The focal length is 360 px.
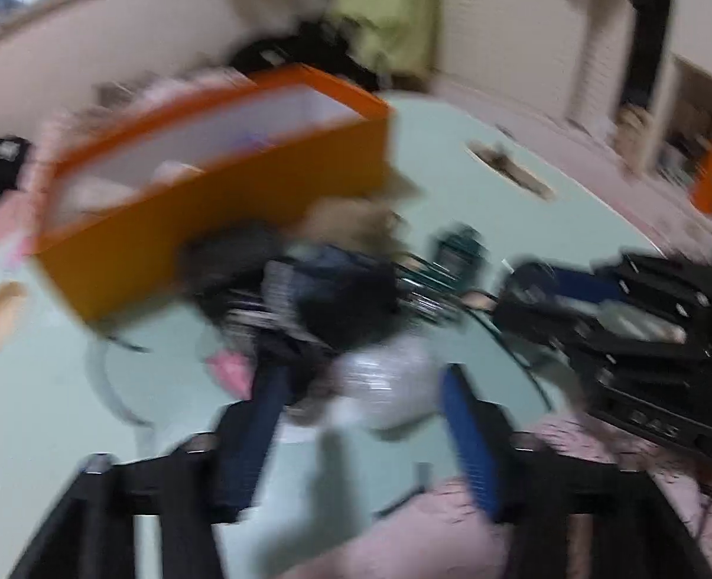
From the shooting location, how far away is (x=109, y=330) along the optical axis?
17.7 cm

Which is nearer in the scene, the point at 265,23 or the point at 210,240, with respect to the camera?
the point at 210,240

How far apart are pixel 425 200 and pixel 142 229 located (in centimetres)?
18.3

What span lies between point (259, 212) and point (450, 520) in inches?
6.85

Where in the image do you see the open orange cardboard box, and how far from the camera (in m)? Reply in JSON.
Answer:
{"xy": [221, 215], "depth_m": 0.177}

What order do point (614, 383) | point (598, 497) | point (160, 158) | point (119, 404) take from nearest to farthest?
point (598, 497) < point (614, 383) < point (119, 404) < point (160, 158)

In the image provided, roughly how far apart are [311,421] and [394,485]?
44mm

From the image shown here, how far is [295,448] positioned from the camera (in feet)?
0.46

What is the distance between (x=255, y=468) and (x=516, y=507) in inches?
2.47

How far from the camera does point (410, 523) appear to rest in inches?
4.51

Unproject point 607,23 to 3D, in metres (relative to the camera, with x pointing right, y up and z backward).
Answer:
(0.580, 0.620, -0.520)

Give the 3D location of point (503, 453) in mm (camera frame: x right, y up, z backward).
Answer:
(36, -40, -78)

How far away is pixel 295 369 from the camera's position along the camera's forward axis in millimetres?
139

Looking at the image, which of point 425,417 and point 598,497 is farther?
point 425,417

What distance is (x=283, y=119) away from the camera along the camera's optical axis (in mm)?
276

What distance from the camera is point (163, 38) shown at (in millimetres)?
948

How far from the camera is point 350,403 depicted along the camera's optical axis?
0.15m

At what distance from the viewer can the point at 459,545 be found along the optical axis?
10.6 centimetres

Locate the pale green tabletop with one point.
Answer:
(38, 416)
